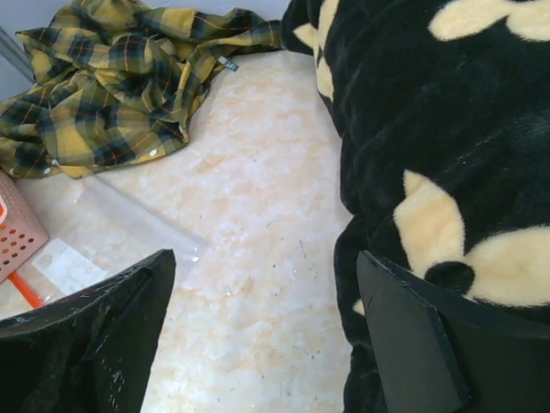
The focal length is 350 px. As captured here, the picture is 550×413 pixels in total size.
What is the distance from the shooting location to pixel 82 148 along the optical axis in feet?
1.939

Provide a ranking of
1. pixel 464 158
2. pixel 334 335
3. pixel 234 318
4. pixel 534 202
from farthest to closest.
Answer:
pixel 234 318, pixel 334 335, pixel 464 158, pixel 534 202

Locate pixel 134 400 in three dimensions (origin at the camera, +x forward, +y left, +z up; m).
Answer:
(0.104, 0.042, -0.058)

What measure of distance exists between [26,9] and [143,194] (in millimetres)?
543

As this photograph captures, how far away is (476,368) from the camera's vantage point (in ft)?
0.213

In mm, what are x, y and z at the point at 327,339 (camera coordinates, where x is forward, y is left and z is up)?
(352, -53, -134)

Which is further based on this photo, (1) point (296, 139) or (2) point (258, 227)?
(1) point (296, 139)

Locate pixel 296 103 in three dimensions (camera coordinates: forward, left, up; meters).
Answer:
(0.537, -0.033, 0.159)

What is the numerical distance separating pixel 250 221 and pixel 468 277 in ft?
0.962

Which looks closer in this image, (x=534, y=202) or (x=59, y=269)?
(x=534, y=202)

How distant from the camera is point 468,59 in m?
0.226

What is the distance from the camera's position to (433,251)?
8.32 inches

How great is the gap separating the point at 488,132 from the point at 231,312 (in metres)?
0.306

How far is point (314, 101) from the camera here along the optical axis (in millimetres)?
529

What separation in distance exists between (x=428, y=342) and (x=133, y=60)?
23.96 inches

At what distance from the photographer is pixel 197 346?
38.6 centimetres

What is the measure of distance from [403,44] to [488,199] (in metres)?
0.146

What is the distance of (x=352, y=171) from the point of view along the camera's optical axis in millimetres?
332

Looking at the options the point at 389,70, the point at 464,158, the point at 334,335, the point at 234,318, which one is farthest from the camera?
the point at 234,318

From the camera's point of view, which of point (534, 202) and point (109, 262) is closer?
point (534, 202)

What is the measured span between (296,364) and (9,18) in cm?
91.8

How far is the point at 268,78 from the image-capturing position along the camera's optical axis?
58.6 cm

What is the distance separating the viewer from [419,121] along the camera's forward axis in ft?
0.783
